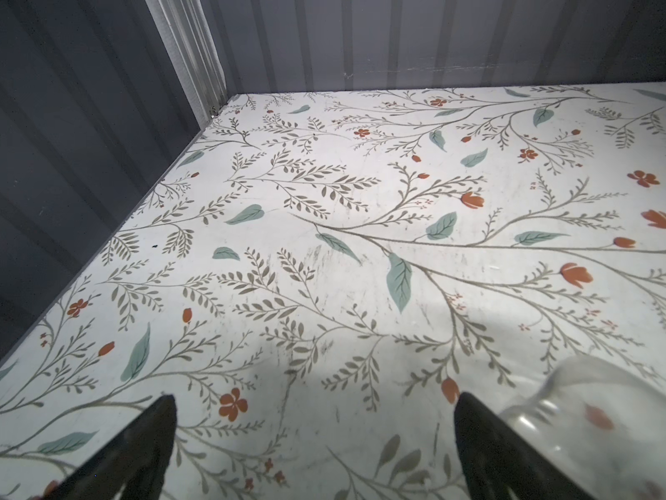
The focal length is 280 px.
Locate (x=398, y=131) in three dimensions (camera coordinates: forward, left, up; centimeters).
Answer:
(28.0, -6.3, 10.8)

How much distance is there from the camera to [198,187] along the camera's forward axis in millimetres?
255

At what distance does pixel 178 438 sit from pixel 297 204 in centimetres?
16.2

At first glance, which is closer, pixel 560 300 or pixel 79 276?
pixel 560 300

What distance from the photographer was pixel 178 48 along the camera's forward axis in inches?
14.11

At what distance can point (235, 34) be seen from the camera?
1.210 ft

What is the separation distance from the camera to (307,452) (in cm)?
12.6

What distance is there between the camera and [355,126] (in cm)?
29.3

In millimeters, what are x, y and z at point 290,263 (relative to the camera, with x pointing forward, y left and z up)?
(192, 30, -9)

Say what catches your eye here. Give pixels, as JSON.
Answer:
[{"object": "clear bottle", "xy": [588, 416]}]

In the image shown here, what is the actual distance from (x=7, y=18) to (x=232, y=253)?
0.246 m

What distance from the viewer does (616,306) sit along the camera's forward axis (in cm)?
15.8

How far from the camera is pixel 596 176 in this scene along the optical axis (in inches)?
8.62

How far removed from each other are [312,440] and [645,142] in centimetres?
31.9

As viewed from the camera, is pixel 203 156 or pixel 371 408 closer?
pixel 371 408

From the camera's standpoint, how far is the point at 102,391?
0.485 feet

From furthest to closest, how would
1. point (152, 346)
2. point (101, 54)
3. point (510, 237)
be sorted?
point (101, 54) → point (510, 237) → point (152, 346)

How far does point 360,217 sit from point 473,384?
4.74 inches
